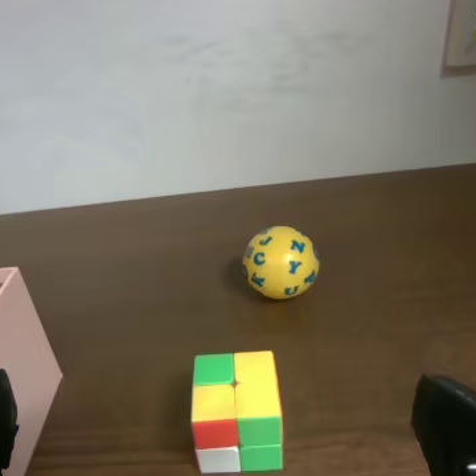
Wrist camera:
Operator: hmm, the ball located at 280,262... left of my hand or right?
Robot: The answer is right.
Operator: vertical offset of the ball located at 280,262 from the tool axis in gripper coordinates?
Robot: The gripper should go 0.096 meters down.
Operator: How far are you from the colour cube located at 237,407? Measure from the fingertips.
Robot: It's 0.151 meters.
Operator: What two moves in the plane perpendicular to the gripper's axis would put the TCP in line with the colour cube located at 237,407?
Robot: Shift 0.009 meters right and 0.111 meters down.
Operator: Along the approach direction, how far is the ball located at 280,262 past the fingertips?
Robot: Still 0.243 meters.
